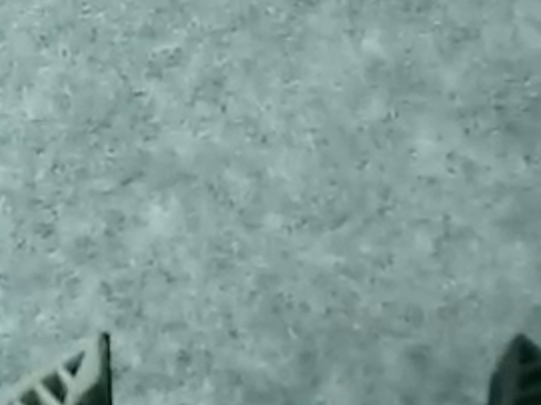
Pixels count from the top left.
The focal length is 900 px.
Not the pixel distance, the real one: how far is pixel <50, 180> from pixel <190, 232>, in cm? 4 cm
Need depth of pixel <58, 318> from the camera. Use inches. 7 in
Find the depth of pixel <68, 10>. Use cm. 22 cm
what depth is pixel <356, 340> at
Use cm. 17 cm
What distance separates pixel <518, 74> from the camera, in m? 0.19 m
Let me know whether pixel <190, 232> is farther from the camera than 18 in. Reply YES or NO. NO
